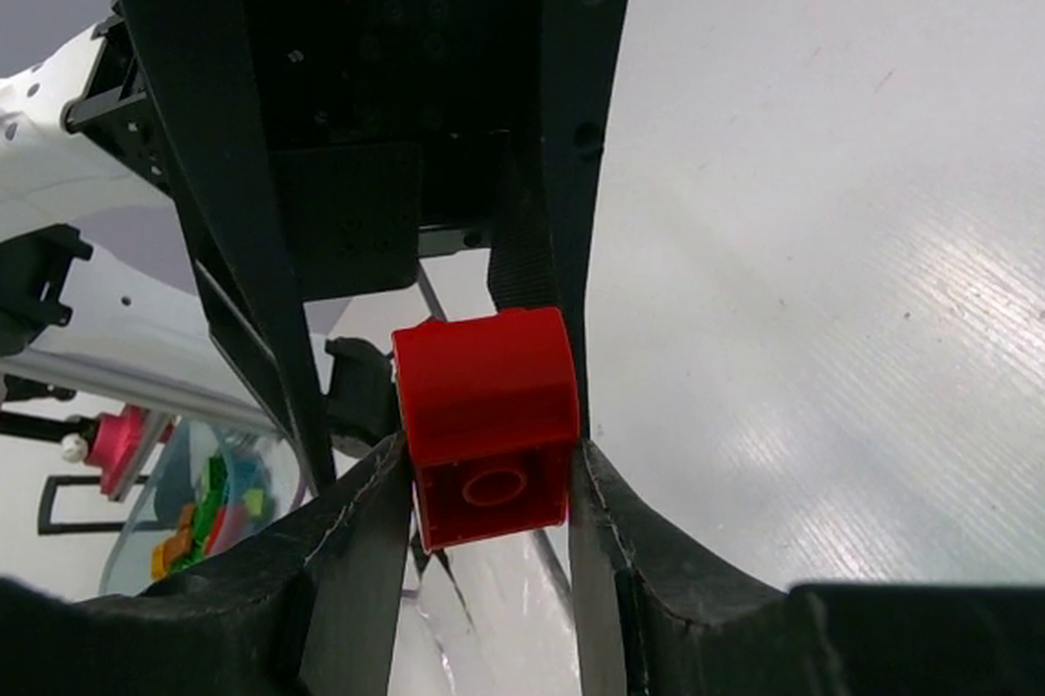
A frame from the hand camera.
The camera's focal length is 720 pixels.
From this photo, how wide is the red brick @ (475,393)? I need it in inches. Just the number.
1.2
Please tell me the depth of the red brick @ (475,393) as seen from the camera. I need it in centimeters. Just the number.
12.7
